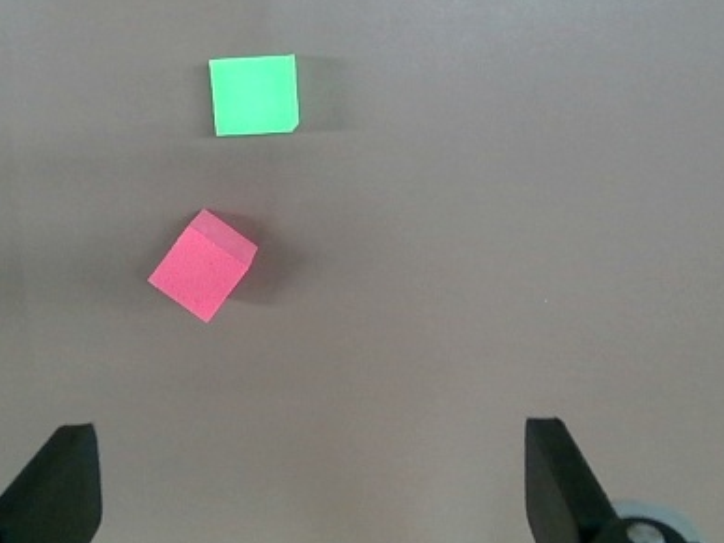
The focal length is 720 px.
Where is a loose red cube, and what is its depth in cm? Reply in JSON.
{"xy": [204, 265], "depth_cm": 58.5}
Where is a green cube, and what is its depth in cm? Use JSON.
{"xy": [252, 97], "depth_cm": 56.5}
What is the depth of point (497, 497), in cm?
68.7
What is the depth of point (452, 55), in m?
0.615
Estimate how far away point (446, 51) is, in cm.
61.5
